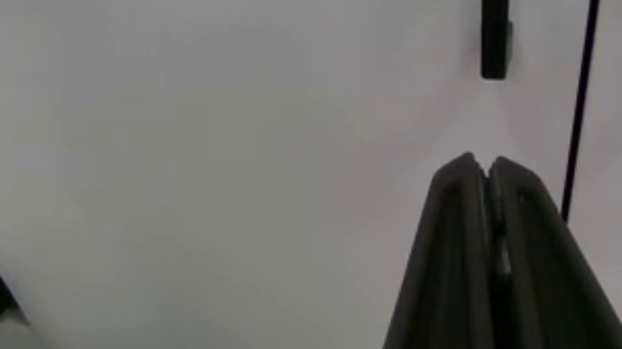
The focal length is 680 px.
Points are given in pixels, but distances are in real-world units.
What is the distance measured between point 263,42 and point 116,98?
0.10m

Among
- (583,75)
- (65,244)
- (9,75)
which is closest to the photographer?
(583,75)

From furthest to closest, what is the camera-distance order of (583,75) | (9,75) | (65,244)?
(65,244)
(9,75)
(583,75)

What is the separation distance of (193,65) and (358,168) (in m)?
0.10

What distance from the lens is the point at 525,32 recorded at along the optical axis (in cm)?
29.0

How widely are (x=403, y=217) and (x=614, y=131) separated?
127 millimetres

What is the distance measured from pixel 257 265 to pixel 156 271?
7.7cm

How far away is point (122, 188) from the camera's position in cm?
43.5

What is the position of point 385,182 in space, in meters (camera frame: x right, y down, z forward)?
(0.041, 0.005, 0.367)

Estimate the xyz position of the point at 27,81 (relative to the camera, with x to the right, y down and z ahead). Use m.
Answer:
(-0.149, -0.049, 0.399)

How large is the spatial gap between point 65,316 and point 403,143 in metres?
0.33

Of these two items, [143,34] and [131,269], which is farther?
[131,269]

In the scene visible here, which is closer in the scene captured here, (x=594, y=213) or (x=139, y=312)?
(x=594, y=213)

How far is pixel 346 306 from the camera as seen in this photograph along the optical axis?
1.454 ft

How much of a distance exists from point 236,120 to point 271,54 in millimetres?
49

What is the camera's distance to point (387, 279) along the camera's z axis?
41.6 centimetres

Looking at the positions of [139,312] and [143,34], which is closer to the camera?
[143,34]

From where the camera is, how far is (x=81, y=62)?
0.38 meters

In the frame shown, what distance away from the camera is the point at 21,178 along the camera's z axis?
0.46 m

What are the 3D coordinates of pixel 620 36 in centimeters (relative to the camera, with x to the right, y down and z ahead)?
(13.4, -6.1, 27.7)

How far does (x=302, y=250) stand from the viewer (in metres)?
0.42

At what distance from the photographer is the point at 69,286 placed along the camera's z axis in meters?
0.52

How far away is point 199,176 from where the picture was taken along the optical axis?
40.7 centimetres
